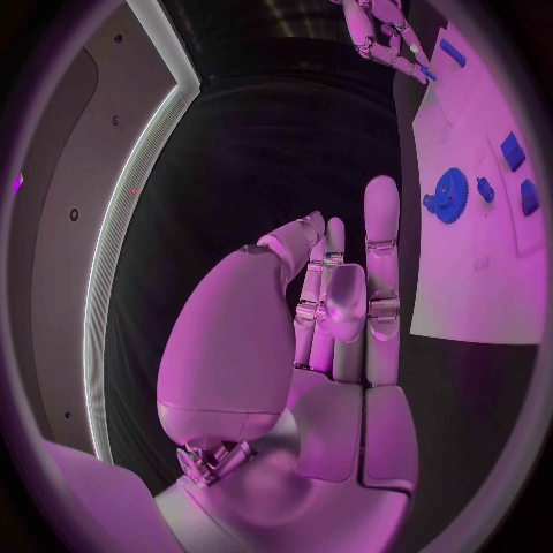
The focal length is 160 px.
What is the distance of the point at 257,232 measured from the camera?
0.599 meters

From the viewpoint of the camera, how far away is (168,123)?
894 mm

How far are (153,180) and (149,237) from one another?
42.0cm

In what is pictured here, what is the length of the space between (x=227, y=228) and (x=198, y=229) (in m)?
0.173

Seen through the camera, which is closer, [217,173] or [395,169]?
[395,169]

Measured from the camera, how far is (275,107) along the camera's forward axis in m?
0.674

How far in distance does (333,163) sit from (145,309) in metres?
1.173

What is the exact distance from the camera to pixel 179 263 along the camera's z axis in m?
0.692

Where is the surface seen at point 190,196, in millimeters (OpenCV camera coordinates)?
(-479, -351, 730)

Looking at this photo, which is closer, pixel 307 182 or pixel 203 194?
pixel 307 182

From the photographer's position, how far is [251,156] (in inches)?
25.96

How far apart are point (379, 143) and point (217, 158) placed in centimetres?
82.3

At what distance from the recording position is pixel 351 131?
555 millimetres

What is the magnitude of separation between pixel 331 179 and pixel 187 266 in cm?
71.7

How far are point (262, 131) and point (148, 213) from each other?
2.897ft

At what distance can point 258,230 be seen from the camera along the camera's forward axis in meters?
0.598

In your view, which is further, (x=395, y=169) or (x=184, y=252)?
(x=184, y=252)

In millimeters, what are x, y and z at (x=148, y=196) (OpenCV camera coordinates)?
(-978, -482, 866)

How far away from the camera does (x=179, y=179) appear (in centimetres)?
78.4

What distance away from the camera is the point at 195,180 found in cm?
73.9

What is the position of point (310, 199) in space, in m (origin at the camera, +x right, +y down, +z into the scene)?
(0.125, -0.235, 0.559)
